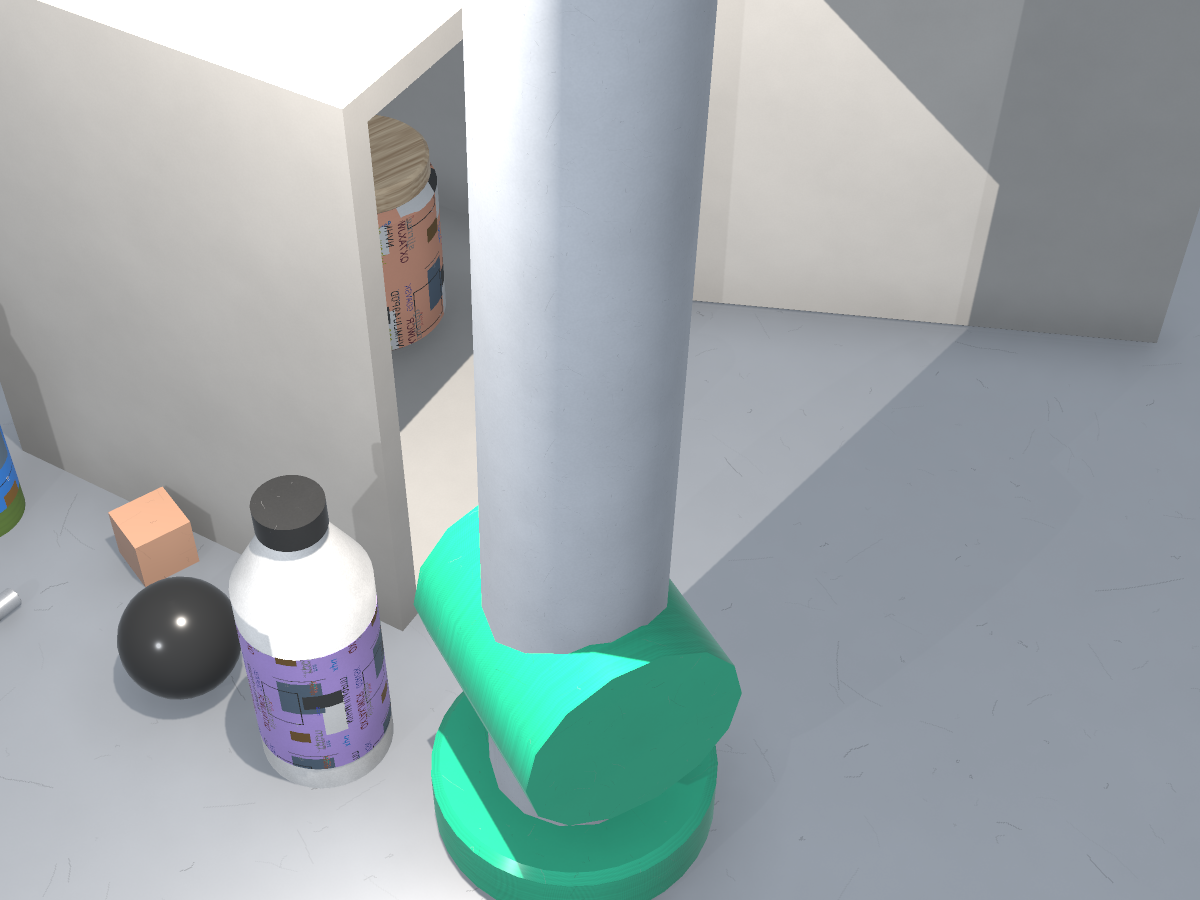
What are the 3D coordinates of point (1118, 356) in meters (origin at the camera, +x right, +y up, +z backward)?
(0.295, 0.053, -0.992)

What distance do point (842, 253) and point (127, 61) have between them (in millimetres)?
441

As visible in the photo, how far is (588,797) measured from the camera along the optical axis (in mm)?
683

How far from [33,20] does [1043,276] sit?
55.4 centimetres

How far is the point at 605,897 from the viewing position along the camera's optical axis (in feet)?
2.383

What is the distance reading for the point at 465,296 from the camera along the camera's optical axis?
3.290ft

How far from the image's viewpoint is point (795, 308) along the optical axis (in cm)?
101.3

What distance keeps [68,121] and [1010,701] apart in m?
0.496

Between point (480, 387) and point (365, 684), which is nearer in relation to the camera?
point (480, 387)

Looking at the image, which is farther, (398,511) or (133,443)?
(133,443)

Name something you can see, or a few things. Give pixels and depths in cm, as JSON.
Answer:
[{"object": "ball", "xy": [178, 638], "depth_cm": 78.1}]

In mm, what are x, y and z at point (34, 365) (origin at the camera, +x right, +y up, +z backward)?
(-281, 42, -867)

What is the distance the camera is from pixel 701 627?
68.0 centimetres

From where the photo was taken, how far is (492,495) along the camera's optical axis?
0.611 m

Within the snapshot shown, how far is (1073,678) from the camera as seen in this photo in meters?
0.832

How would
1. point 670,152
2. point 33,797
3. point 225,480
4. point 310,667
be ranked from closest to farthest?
point 670,152, point 310,667, point 33,797, point 225,480

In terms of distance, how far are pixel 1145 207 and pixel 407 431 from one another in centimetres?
41.1

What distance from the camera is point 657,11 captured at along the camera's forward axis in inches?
18.27
